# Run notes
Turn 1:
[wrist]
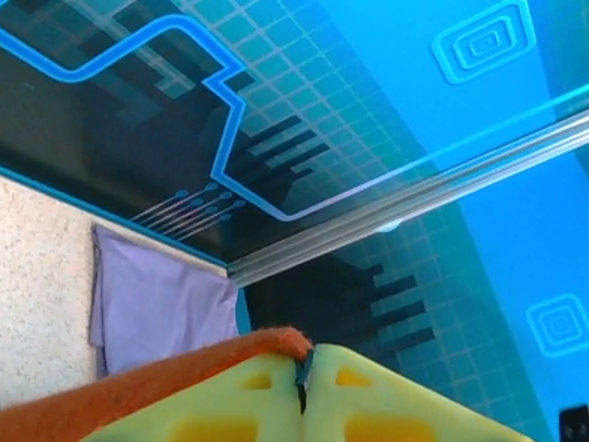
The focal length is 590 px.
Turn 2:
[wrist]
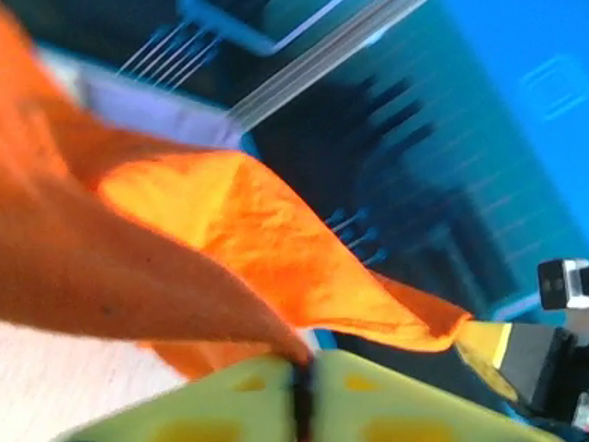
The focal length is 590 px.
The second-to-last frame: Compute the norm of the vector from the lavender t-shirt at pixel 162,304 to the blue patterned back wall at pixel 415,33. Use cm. Around 47.9 cm.
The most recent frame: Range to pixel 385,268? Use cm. Around 92.2 cm.
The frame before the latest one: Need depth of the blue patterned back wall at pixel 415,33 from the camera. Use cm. Around 63.3 cm.
